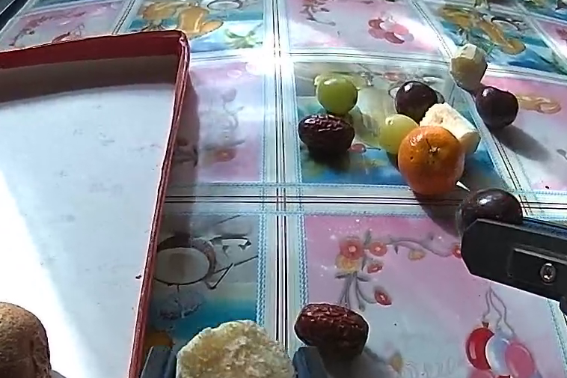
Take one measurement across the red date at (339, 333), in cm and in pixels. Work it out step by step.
Real size ≈ 2.9 cm
Opposite edges: (300, 314), (364, 346)
Size in the image = sqrt((364 - 300)^2 + (346 - 314)^2) = 72 px
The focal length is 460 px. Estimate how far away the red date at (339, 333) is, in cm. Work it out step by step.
Distance = focal length * real size / size in the image = 460 * 2.9 / 72 = 18.5 cm
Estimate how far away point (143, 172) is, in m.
0.26
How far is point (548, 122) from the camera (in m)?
0.28
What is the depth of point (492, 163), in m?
0.25
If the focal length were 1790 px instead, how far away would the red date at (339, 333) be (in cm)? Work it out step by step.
Distance = focal length * real size / size in the image = 1790 * 2.9 / 72 = 72.1 cm
